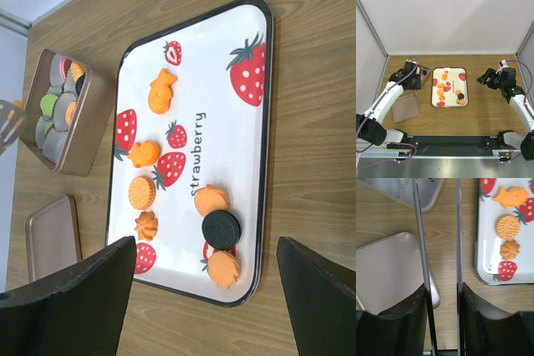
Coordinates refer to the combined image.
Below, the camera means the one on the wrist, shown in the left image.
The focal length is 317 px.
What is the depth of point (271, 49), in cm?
33.8
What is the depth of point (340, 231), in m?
0.30
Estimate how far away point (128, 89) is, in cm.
49.1
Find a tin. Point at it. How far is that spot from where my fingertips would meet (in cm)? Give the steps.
Where the fingertips would meet: pixel (204, 231), depth ≈ 14.9 cm
Tin: pixel (86, 121), depth ≈ 50.7 cm
Ahead = object depth - fingertip depth = 50.7 - 14.9 = 35.8 cm
Right of the fingertips ≈ -19.3 cm
Down from the fingertips ≈ -13.7 cm
Distance = sqrt(ahead^2 + right^2 + down^2) = sqrt(35.8^2 + (-19.3)^2 + (-13.7)^2) = 42.9 cm
